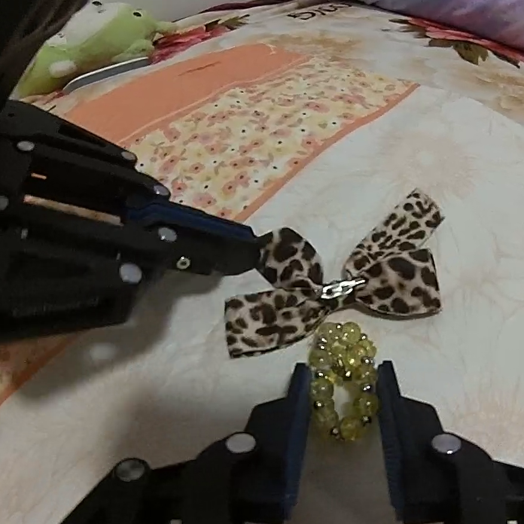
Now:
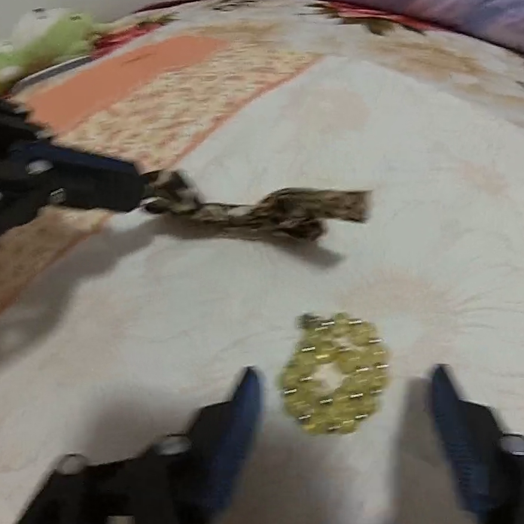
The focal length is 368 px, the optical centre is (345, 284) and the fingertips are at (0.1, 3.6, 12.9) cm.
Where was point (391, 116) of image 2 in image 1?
[501, 177]
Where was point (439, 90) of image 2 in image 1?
out of view
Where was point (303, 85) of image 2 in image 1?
[396, 125]
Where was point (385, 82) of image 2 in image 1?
[489, 129]
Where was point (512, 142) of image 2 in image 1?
out of view
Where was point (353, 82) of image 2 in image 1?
[453, 126]
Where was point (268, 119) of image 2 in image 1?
[357, 170]
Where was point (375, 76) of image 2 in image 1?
[477, 120]
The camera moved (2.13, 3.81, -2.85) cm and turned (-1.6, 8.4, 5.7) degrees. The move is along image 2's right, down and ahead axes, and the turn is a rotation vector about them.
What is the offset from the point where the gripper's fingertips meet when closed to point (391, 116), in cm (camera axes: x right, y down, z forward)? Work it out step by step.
In image 1: (501, 177)
Lens distortion: too large to triangulate
Depth by eye ≈ 21.6 cm
Right of the camera ≈ 3.0 cm
Down from the camera ≈ -10.7 cm
Offset = (right, down, depth) - fingertips = (3.0, -10.7, 21.6) - (0.1, 3.6, 12.9) = (2.9, -14.3, 8.7) cm
Would closing now pinch that exact spot? no
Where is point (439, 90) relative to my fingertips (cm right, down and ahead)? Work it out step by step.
In image 1: out of view, so can't triangulate
Depth by eye ≈ 23.9 cm
Right of the camera ≈ 7.0 cm
Down from the camera ≈ -14.4 cm
Offset = (right, down, depth) - fingertips = (7.0, -14.4, 23.9) - (0.1, 3.6, 12.9) = (6.9, -18.0, 11.0) cm
Would closing now pinch that exact spot? no
